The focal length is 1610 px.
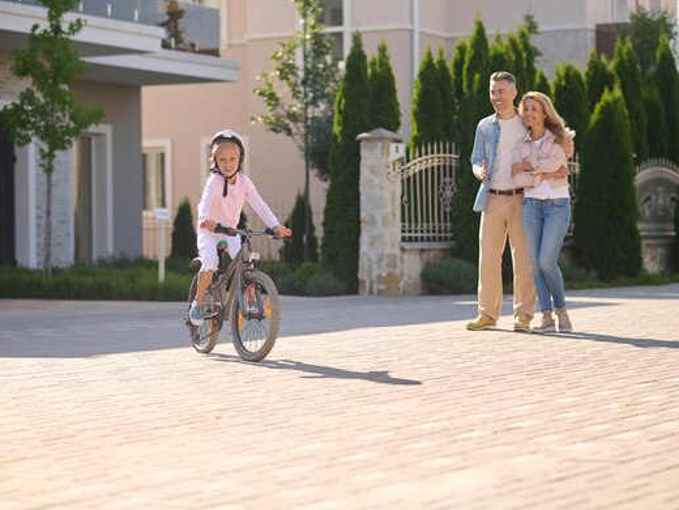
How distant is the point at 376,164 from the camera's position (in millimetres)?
21714

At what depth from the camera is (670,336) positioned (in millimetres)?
13359

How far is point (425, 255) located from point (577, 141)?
3939 millimetres

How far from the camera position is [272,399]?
9277 mm

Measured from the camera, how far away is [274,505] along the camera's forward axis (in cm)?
595

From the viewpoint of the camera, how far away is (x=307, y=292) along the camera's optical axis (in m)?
22.0

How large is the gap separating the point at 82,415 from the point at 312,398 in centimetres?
137

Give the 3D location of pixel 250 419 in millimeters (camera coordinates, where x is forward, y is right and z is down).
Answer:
(8417, -466, 854)

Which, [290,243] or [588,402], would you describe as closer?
[588,402]

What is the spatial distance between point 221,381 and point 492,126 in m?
4.66

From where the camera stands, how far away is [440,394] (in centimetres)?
940

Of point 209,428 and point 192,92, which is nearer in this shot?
point 209,428

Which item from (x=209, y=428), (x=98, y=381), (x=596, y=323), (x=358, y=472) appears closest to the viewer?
(x=358, y=472)

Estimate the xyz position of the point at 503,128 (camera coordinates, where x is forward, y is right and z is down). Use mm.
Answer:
(14021, 1424, -1095)

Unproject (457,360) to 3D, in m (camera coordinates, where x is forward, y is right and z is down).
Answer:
(11.51, 0.84, 0.75)

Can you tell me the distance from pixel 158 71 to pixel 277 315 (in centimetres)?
1820

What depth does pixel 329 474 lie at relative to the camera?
21.8 ft

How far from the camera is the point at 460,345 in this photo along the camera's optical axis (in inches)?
502

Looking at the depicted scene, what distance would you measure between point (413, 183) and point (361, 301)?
3.27 meters

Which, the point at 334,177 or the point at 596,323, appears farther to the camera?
the point at 334,177

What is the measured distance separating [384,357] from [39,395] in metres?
3.05

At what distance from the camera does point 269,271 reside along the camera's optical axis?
24.5 metres

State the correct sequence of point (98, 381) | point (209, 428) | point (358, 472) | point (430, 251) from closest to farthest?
point (358, 472)
point (209, 428)
point (98, 381)
point (430, 251)
